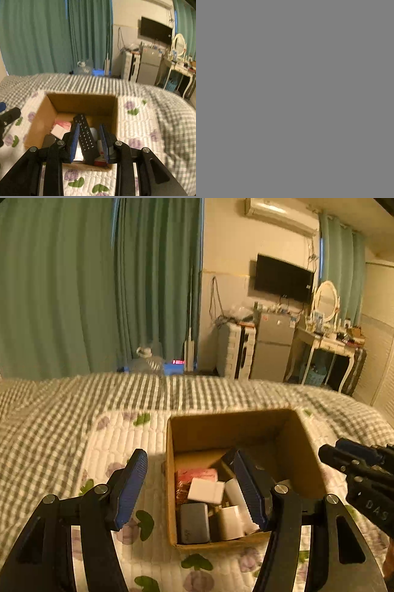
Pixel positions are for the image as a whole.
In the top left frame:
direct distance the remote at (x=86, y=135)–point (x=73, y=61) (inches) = 84.9
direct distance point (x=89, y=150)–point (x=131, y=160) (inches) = 7.5
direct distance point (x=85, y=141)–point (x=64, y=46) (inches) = 75.7
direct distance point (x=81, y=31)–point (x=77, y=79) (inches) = 71.7
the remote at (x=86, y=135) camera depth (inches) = 9.7
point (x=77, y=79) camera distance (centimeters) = 49.8
